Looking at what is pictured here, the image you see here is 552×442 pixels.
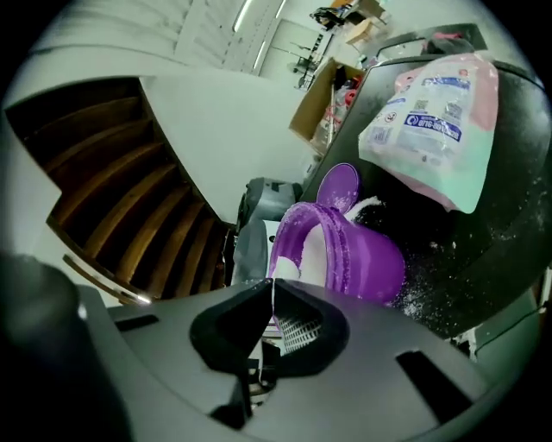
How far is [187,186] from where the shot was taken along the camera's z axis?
1290 millimetres

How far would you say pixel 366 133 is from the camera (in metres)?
0.156

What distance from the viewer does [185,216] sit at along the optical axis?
127.2 centimetres

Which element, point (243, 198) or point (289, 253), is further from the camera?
point (243, 198)

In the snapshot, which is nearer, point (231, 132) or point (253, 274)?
point (253, 274)

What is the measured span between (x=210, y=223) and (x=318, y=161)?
4.862ft

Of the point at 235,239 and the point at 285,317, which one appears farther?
the point at 235,239

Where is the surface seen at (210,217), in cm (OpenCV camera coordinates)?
(-89.3, 1.0, 168.7)

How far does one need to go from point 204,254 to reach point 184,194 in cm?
75.4

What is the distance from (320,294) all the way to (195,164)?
1.594m

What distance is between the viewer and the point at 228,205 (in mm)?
1638

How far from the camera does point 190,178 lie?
1301 mm

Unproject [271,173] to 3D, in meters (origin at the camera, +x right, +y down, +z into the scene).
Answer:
(-0.049, -0.504, 1.437)

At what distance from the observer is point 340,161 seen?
1.120ft

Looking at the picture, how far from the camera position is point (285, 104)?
3.353 ft

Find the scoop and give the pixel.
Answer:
(285, 269)

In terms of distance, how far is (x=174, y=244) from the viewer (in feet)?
3.384

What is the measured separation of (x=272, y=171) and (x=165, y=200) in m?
1.176

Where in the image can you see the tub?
(362, 259)
